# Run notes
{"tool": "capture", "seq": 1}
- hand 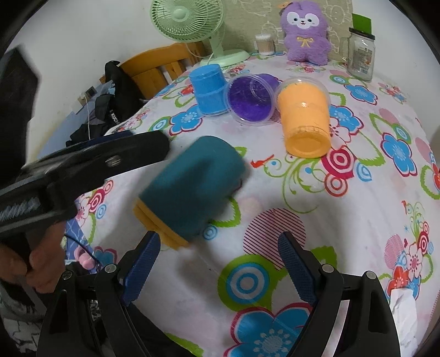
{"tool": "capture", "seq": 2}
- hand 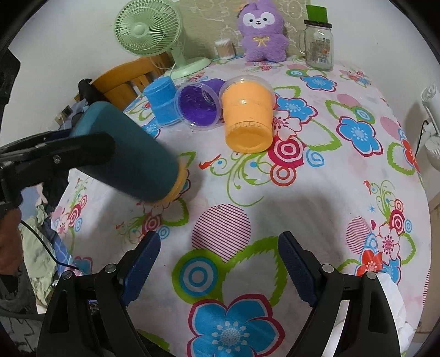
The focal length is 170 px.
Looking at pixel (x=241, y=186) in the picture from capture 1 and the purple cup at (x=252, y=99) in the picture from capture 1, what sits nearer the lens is pixel (x=241, y=186) in the picture from capture 1.
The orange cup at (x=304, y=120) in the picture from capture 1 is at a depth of 144 millimeters.
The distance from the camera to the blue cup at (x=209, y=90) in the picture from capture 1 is 233 millimeters.
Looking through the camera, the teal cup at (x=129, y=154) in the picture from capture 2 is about 115 millimeters away.
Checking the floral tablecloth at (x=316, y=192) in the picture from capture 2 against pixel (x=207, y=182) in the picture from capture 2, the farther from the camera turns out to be pixel (x=207, y=182) in the picture from capture 2.
